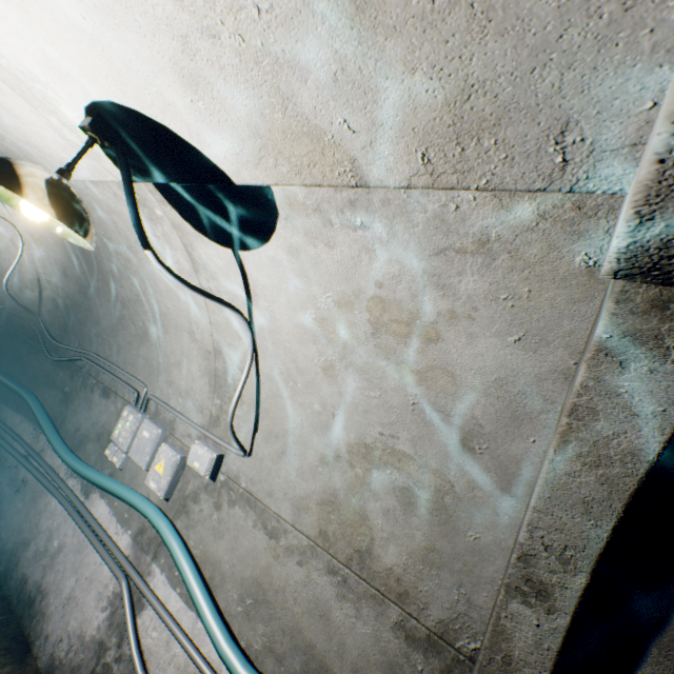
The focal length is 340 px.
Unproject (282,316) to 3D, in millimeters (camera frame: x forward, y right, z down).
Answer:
(2238, -360, -136)

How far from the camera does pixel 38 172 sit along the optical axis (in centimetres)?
130

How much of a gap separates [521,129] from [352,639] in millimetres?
2743

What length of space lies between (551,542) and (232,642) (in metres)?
2.22

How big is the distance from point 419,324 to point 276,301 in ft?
3.28

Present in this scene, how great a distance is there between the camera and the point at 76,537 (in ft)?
11.4

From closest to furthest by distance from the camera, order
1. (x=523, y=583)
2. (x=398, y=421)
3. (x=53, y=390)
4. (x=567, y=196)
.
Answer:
(x=567, y=196), (x=523, y=583), (x=398, y=421), (x=53, y=390)

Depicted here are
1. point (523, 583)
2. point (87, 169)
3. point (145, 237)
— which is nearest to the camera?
point (523, 583)

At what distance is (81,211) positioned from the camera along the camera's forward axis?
1407mm

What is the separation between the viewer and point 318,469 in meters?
2.43

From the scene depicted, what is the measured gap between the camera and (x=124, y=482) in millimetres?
3496

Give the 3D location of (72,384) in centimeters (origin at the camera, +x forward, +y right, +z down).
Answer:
(442, -348, 63)

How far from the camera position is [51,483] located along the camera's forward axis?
379 centimetres

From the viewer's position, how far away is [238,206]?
1808 mm

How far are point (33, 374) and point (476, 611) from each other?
5.75 meters

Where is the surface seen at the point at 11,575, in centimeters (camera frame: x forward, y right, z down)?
(361, -349, 256)

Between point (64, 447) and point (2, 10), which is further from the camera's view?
point (64, 447)

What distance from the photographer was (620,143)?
26.4 inches

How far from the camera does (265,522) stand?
103 inches

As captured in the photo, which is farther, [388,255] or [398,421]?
[398,421]

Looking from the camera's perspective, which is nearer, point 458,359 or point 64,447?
point 458,359

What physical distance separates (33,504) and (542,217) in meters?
5.56

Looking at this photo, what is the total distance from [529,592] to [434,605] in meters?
0.67
